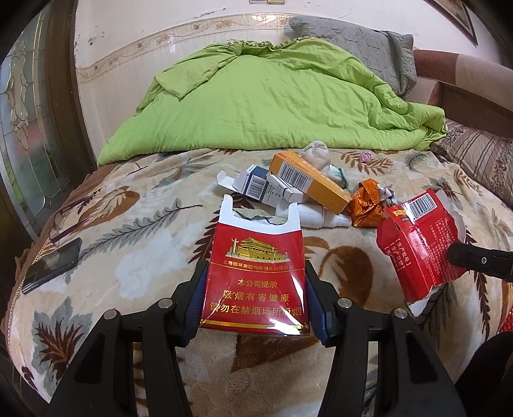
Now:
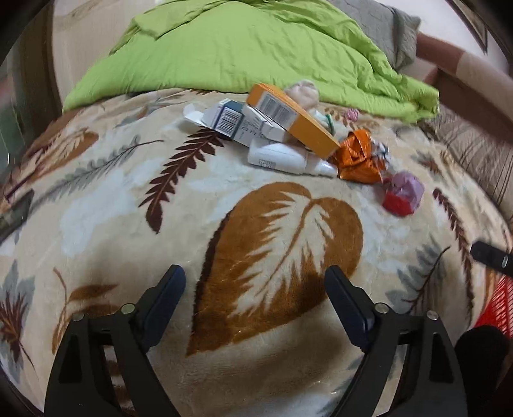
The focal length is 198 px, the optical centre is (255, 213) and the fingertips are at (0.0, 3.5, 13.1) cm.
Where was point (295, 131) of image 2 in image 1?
[311, 193]
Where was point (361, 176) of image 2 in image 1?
[373, 221]
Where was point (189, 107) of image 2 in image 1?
[221, 174]
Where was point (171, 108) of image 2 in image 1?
[204, 172]
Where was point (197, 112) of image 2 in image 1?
[228, 178]
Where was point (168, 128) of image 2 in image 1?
[204, 193]
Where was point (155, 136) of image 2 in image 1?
[195, 200]
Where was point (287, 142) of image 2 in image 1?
[306, 202]
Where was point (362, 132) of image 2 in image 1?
[369, 182]
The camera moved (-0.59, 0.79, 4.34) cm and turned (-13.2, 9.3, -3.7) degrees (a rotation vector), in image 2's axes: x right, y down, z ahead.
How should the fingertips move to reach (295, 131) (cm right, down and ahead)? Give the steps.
Same point in image 1: (311, 193)
Lens distortion: too large to triangulate
Estimated depth ~ 17.4 cm
Right of the camera ~ 3.8 cm
Down from the camera ~ -7.9 cm
From the fingertips = (right, down, depth) - fingertips = (3.8, -7.9, 17.4) - (0.0, 3.5, 13.1) = (3.8, -11.4, 4.3) cm
Between the fingers? no
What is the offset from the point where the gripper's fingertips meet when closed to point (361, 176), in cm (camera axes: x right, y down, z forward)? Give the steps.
Same point in image 1: (373, 221)
Lens distortion: too large to triangulate
Estimated depth ~ 19.7 cm
Right of the camera ~ 12.0 cm
Down from the camera ~ -4.2 cm
From the fingertips = (right, down, depth) - fingertips = (12.0, -4.2, 19.7) - (0.0, 3.5, 13.1) = (12.0, -7.7, 6.6) cm
Between the fingers? no
